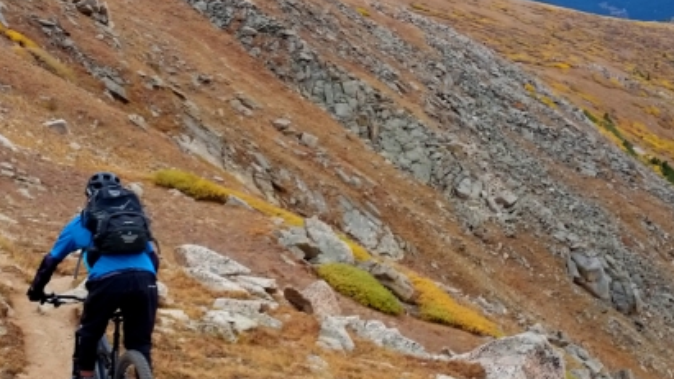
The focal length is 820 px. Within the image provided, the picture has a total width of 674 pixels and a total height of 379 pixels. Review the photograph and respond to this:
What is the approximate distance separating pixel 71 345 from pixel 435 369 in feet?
28.1

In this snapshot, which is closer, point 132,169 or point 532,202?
point 132,169

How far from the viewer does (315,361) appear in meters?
16.1

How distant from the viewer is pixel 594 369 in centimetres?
3208

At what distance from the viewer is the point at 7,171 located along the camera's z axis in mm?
24453

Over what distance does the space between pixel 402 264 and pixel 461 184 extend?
39.1 ft

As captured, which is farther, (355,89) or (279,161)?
(355,89)

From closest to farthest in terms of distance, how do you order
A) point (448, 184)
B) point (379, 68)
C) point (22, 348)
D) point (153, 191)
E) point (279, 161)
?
1. point (22, 348)
2. point (153, 191)
3. point (279, 161)
4. point (448, 184)
5. point (379, 68)

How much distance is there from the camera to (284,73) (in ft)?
166

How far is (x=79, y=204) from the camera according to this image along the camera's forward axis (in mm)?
24119

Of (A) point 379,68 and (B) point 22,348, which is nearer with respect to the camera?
(B) point 22,348

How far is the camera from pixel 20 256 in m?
17.6

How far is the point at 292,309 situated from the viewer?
65.6 ft

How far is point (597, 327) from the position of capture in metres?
42.5

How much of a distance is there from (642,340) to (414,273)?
1655 cm

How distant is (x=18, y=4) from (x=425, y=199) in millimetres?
23709

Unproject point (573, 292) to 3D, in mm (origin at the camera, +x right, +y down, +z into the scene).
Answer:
(12532, 5538, 44495)

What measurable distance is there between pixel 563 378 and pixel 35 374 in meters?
12.5

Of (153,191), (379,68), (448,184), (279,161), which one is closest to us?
(153,191)

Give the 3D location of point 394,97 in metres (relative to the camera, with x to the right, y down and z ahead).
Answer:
(3.59, -5.82, 52.76)

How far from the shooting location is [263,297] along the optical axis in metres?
20.0

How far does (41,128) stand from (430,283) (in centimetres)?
1566

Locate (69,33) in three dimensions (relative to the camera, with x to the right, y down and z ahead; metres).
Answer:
(-13.80, -8.04, 41.61)
